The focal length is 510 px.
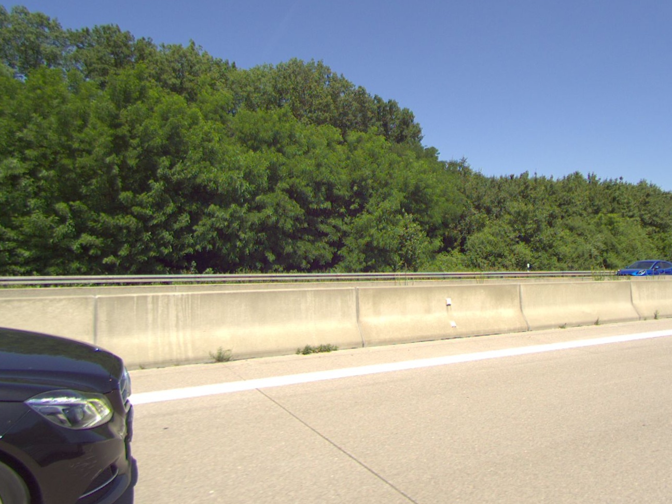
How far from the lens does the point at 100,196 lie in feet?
84.2

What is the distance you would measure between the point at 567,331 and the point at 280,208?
24096 mm

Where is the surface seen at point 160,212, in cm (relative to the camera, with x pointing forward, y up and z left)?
(2611, 194, 892)

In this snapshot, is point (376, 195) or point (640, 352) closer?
point (640, 352)

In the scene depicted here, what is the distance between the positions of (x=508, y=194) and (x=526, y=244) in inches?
450

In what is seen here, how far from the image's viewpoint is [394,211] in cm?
4094

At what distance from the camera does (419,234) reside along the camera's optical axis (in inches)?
1579

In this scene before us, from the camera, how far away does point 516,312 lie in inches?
362

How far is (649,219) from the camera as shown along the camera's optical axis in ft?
198

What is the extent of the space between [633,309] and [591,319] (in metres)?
1.58

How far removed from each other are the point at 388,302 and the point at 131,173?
861 inches

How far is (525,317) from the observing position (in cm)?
921

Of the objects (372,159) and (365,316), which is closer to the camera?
(365,316)

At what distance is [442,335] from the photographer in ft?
26.9

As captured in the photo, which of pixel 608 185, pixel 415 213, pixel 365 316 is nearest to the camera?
pixel 365 316

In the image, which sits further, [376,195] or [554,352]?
[376,195]

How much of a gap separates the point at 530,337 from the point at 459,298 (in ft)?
4.15

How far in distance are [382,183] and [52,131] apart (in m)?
23.0

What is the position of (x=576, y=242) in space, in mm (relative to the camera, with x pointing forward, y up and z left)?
(45662, 775, -21729)

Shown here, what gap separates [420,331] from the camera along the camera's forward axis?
26.2 ft

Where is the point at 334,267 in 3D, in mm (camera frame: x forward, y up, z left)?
(35556, -1023, 93)

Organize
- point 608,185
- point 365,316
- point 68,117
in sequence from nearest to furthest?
point 365,316, point 68,117, point 608,185

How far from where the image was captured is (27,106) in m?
24.6
